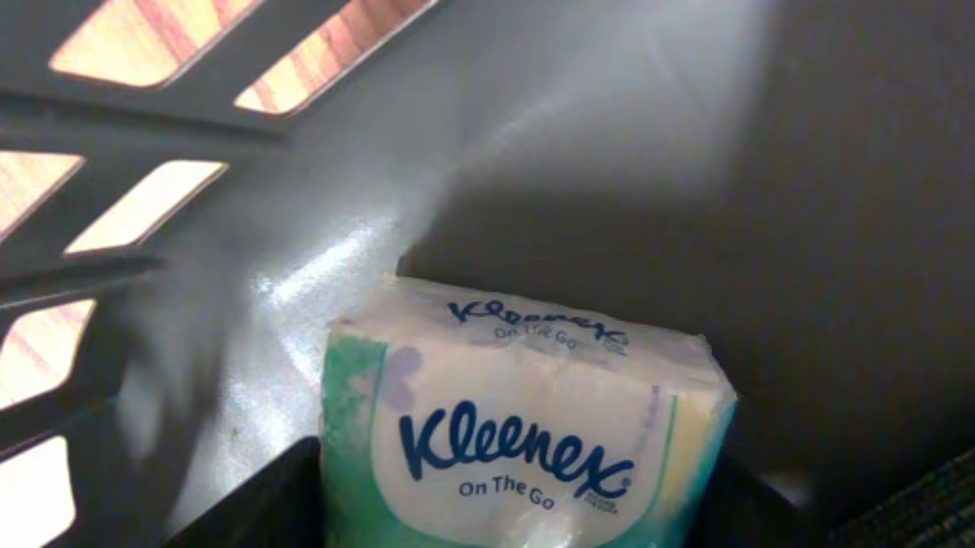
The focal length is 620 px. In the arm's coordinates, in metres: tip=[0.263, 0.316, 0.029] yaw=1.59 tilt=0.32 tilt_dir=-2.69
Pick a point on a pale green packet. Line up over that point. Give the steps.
Pale green packet: pixel (527, 415)
Where the gripper would land: (492, 472)
Gap right in the image ≈ 0.007 m
Gap up in the image ≈ 0.019 m
Image right, in the arm's axes = (cos(yaw), sin(yaw)) = (cos(1.59), sin(1.59)) = (-0.019, 1.000)
Image up, in the arm's axes = (-sin(yaw), cos(yaw)) = (-1.000, -0.019)
Move = gap right × image right + gap up × image up = 0.007 × (-0.019, 1.000) + 0.019 × (-1.000, -0.019) = (-0.019, 0.007) m
Target = tip + move = (0.263, 0.316) + (-0.019, 0.007) = (0.244, 0.323) m
Distance to move = √((-0.019)² + 0.007²) = 0.02025 m
Already lined up (within 0.02 m)? 0.02025 ≥ 0.02, so no
